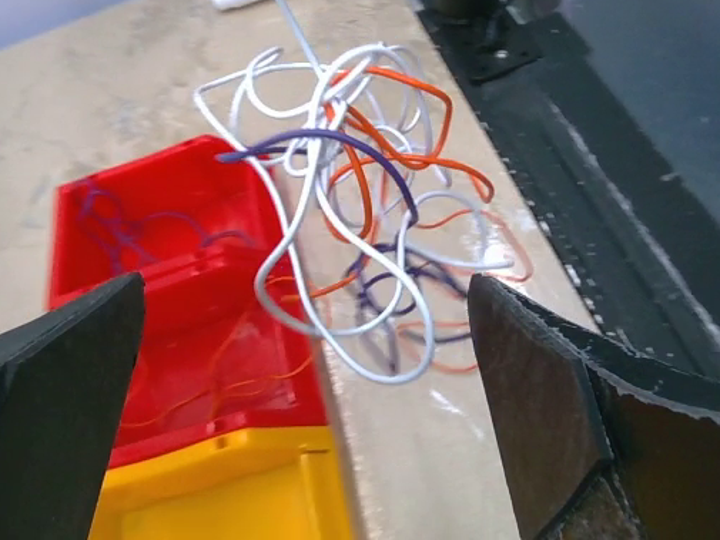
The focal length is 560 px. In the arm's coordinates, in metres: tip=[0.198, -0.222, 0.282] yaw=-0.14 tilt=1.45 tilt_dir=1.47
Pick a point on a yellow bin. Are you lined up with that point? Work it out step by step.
Yellow bin: pixel (267, 483)
Spot straight below the gripper: (428, 467)
Error right in the image ≈ -0.110 m
Error up in the image ≈ -0.007 m
Image right, in the arm's axes = (cos(yaw), sin(yaw)) = (cos(-0.14), sin(-0.14)) = (0.990, -0.140)
Image up, in the arm's axes = (-sin(yaw), cos(yaw)) = (0.140, 0.990)
Move = error right × image right + error up × image up = -0.110 × (0.990, -0.140) + (-0.007) × (0.140, 0.990) = (-0.110, 0.008) m
New position = tip + move = (0.198, -0.222) + (-0.110, 0.008) = (0.088, -0.214) m
Length of the move = √((-0.110)² + 0.008²) = 0.110 m
Lined up (within 0.02 m)? 0.110 ≥ 0.02, so no
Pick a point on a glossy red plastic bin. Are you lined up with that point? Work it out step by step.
Glossy red plastic bin: pixel (220, 369)
Spot straight below the gripper: (428, 467)
Error right in the image ≈ -0.152 m
Error up in the image ≈ 0.074 m
Image right, in the arm's axes = (cos(yaw), sin(yaw)) = (cos(-0.14), sin(-0.14)) = (0.990, -0.140)
Image up, in the arm's axes = (-sin(yaw), cos(yaw)) = (0.140, 0.990)
Move = error right × image right + error up × image up = -0.152 × (0.990, -0.140) + 0.074 × (0.140, 0.990) = (-0.140, 0.095) m
New position = tip + move = (0.198, -0.222) + (-0.140, 0.095) = (0.058, -0.127) m
Length of the move = √((-0.140)² + 0.095²) = 0.169 m
Lined up (within 0.02 m)? 0.169 ≥ 0.02, so no
